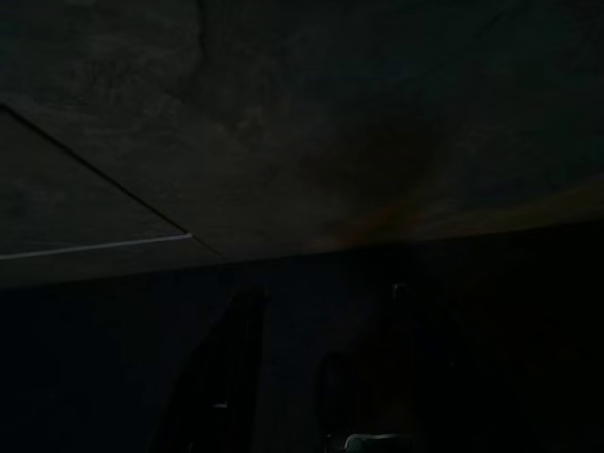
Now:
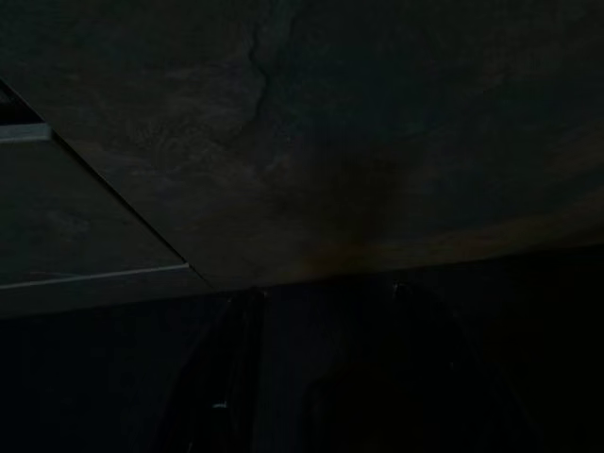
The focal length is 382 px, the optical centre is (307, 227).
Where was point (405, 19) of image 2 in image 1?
out of view
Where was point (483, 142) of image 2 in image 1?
[501, 90]
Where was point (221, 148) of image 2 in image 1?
[176, 101]
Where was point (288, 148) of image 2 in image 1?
[257, 101]
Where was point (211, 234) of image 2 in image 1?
[205, 201]
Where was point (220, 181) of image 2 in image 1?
[190, 142]
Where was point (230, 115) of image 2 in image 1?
[171, 57]
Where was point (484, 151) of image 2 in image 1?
[504, 103]
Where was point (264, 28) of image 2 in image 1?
out of view
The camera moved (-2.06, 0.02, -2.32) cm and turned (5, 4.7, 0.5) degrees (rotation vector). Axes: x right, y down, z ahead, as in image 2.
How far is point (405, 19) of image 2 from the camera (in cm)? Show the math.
Same point in image 1: out of view, so can't triangulate
Depth ~ 9.8 cm
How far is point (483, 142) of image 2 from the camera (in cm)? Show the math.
Same point in image 1: (501, 90)
Lens distortion: small
Corrected for the turn = (501, 90) rotated by (-5, -4.7, -0.5) degrees = (458, 129)
Disparity in x = 458 - 483 = -25 px
Pixels from centre = 458 - 307 = 151 px
Depth = (focal length * move right - pixels from centre * move ahead) / disparity = (382 * (-2.06) - 151 * (-2.32)) / (-25) = (-786.92 - (-350.32)) / (-25) = -436.6 / (-25) = 17.5 cm
